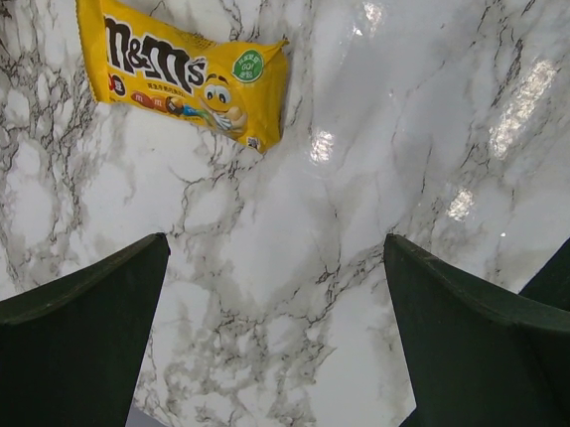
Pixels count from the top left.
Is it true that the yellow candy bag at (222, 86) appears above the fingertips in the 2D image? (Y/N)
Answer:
Y
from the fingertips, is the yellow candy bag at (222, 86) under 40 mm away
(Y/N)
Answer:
N
